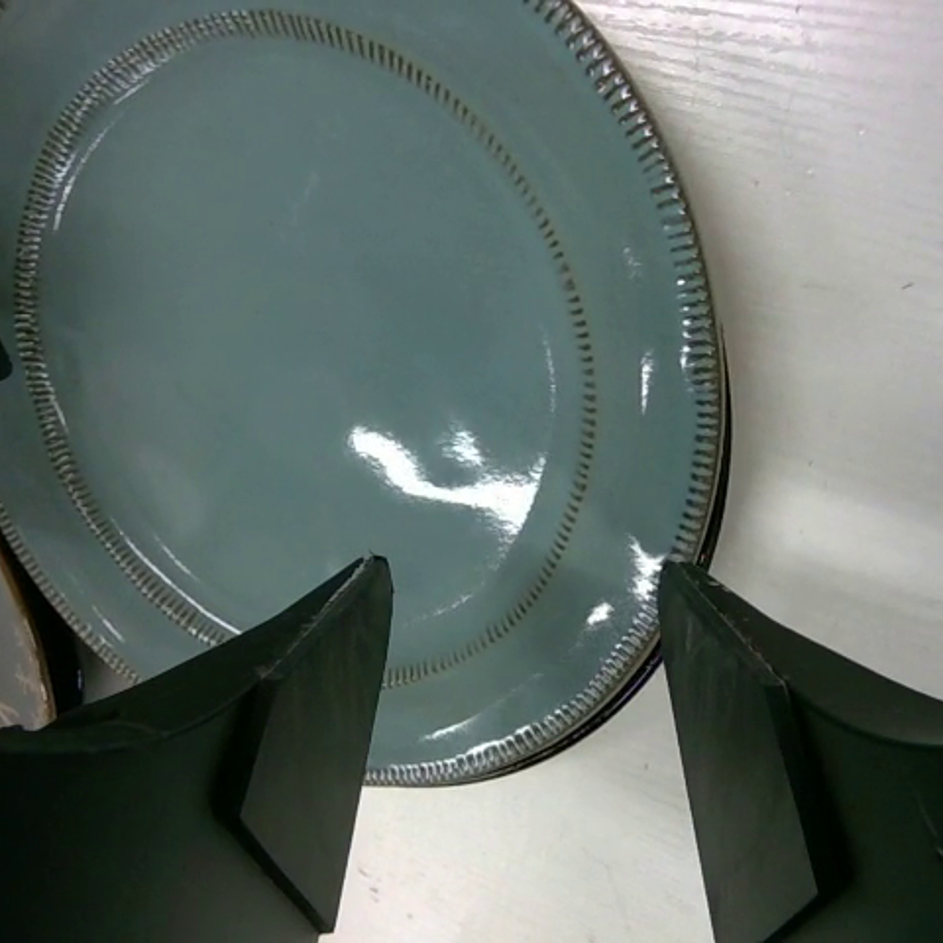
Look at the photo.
1. Which way should I jog the tool to line it up with the teal plate at pixel (338, 276), left or right?
Left.
2. Along the tool's pointing axis, how far past the tip is the teal plate at pixel (338, 276) in millimeters?
76 mm.
